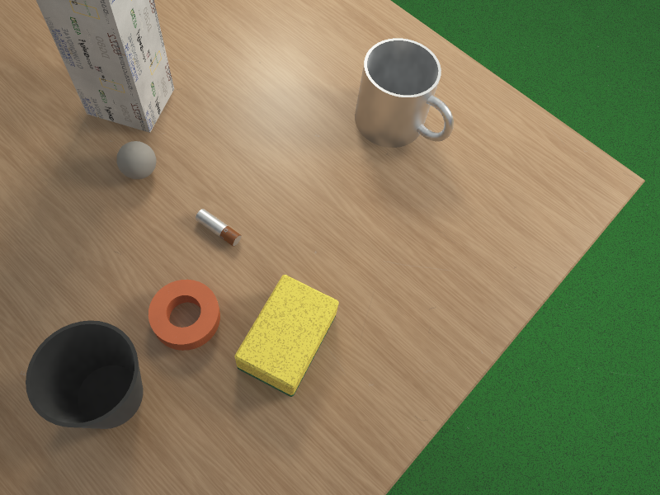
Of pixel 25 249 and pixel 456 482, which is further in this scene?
pixel 456 482

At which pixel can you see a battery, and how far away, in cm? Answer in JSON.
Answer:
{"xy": [218, 227], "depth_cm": 60.3}

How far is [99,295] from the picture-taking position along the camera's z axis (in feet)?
1.889

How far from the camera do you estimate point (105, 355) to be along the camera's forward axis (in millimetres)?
526

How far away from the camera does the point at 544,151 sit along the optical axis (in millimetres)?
697

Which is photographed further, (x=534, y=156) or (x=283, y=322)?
(x=534, y=156)

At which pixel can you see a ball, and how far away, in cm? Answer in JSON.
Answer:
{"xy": [136, 160], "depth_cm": 60.5}

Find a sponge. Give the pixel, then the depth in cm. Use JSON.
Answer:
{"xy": [286, 335], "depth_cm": 53.3}

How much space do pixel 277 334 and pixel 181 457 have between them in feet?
0.441

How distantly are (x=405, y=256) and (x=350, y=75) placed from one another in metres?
0.249

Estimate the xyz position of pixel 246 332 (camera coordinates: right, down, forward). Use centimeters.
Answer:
(-8.1, 8.2, 57.1)

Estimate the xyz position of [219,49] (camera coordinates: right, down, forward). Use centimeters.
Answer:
(-13.5, -24.4, 72.8)

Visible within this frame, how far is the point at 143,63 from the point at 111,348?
11.30 inches

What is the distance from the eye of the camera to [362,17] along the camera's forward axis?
30.36 inches

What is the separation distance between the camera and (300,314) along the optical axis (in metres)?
0.543

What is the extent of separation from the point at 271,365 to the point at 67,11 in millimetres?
363

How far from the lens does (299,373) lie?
1.702 feet

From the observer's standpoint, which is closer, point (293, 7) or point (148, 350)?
point (148, 350)

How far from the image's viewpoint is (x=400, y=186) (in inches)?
25.97

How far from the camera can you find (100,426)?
0.481 m
